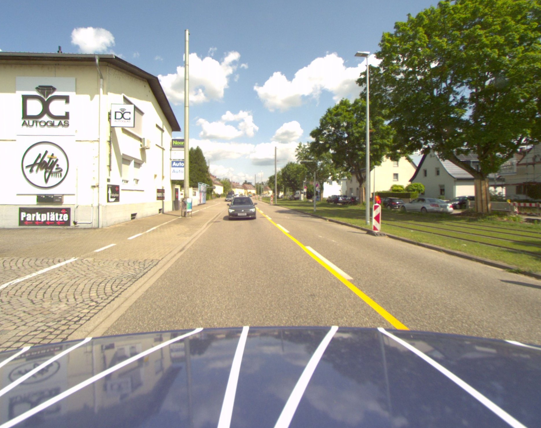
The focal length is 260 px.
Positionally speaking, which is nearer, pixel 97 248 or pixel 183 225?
pixel 97 248

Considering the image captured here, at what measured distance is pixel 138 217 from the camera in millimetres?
14315

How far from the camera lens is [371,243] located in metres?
9.48

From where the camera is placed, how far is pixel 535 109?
1426 cm

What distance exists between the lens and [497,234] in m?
12.1

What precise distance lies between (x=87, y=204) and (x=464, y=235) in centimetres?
1592

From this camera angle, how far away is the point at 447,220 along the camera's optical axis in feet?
59.0

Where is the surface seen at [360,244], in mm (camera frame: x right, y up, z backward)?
(2878, -976, -9038)

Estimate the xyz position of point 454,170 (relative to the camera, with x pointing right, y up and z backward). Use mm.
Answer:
(25043, 6201, -38647)

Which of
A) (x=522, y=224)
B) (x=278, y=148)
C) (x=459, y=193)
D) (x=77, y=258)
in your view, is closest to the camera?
(x=77, y=258)

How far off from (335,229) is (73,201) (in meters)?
11.8

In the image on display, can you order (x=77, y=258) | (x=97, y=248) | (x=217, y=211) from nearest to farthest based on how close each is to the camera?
(x=77, y=258), (x=97, y=248), (x=217, y=211)

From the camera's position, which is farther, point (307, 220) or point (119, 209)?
point (307, 220)

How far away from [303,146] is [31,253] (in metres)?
47.7

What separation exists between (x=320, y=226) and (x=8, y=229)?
14.3 m

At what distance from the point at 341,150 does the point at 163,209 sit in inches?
992

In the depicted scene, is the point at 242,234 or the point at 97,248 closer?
the point at 97,248

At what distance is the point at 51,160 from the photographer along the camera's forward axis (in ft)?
33.4

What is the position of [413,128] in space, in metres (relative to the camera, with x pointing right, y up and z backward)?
(10.30, 6.31, -19.87)

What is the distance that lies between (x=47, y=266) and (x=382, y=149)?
1425 inches

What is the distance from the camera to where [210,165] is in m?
65.0

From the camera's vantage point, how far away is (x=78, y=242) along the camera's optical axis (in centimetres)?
844

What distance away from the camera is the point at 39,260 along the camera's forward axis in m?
6.00
